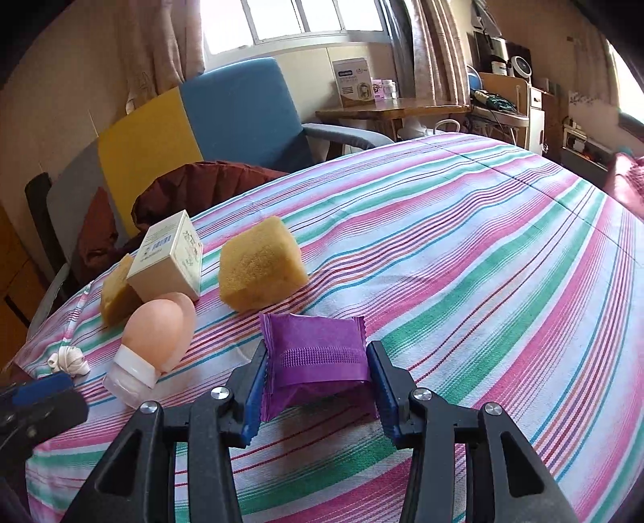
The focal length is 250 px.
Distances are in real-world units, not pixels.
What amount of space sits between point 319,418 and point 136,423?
0.084 meters

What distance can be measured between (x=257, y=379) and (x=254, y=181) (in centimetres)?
45.6

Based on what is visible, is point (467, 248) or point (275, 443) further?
point (467, 248)

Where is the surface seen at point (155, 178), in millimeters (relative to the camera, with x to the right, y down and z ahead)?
(-575, -358, 668)

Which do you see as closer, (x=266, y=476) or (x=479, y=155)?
(x=266, y=476)

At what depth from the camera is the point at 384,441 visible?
93 mm

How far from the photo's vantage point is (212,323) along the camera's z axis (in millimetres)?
174

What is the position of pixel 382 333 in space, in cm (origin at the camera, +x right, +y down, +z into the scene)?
(3.6, 3.0, 13.7)

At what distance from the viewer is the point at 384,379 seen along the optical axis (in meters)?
0.090

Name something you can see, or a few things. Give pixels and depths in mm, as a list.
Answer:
- carton (169,257): 166 mm
- sponge (262,268): 157 mm
- wooden desk (390,108): 676 mm
- purple sachet (318,357): 97 mm
- brush (161,333): 136 mm
- striped cloth (483,262): 156 mm

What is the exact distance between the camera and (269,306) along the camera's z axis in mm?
172

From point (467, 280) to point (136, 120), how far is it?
104.3 cm

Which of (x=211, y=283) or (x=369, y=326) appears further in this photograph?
(x=211, y=283)

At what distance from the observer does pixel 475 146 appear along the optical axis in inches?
13.88

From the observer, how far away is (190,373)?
0.143 meters

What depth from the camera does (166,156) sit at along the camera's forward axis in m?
0.653

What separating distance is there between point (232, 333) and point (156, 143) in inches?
33.73

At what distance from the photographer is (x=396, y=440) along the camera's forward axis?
2.61 inches
